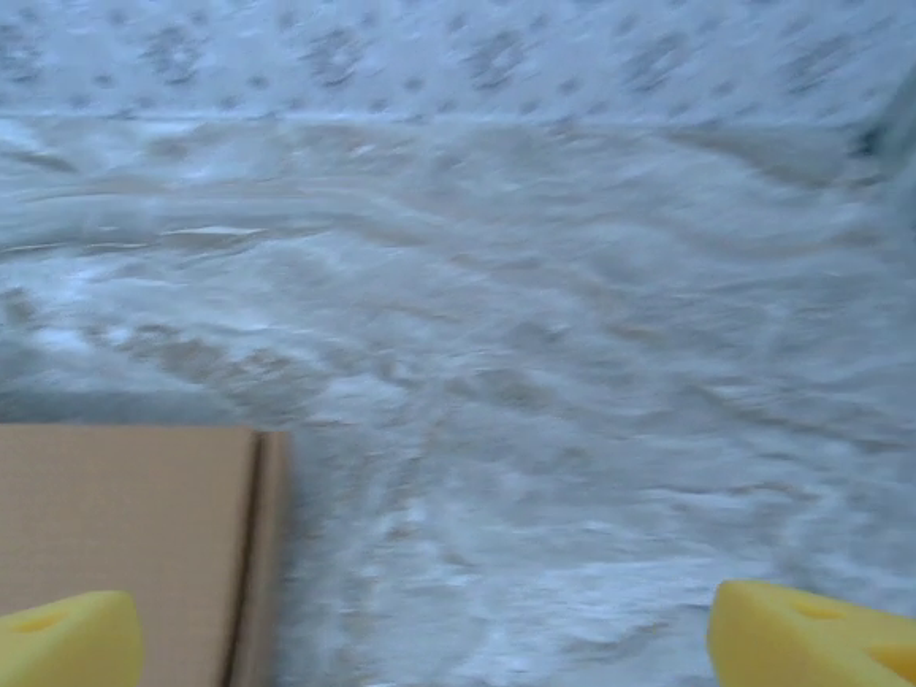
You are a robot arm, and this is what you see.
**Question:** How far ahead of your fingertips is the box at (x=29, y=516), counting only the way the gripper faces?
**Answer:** ~13.0 cm.

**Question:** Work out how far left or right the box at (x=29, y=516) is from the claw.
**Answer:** 15.6 cm to the left.

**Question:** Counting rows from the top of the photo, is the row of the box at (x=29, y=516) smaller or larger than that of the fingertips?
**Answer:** Smaller.

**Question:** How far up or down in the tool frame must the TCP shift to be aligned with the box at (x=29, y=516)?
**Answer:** 8.1 cm down.

